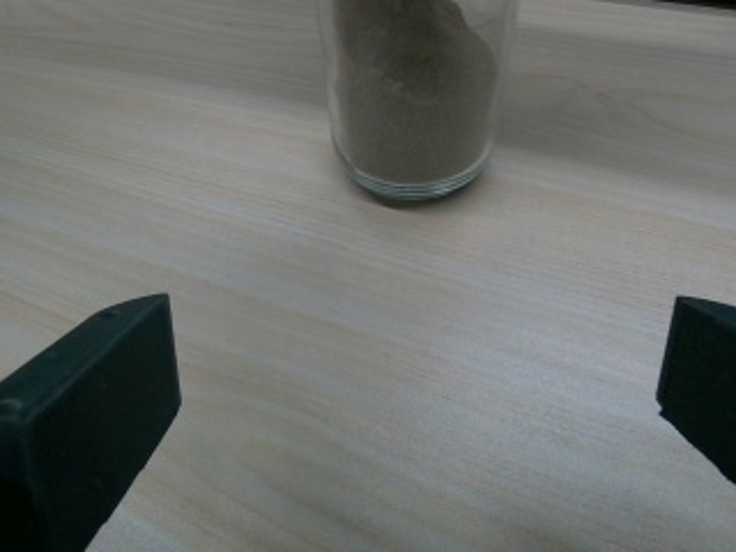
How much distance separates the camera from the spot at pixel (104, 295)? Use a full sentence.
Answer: From where the picture was taken, the spot at pixel (104, 295) is about 0.154 m away.
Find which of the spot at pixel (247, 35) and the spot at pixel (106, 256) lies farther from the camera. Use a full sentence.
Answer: Comparing the spot at pixel (247, 35) with the spot at pixel (106, 256), the object at greater depth is the spot at pixel (247, 35).
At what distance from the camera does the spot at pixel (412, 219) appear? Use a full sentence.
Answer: The camera sees the spot at pixel (412, 219) at a depth of 0.166 m.
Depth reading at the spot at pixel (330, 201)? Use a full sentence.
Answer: The spot at pixel (330, 201) lies at roughly 0.174 m from the camera.
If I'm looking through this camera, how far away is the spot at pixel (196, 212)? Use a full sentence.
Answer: The spot at pixel (196, 212) sits 0.174 m from the camera.
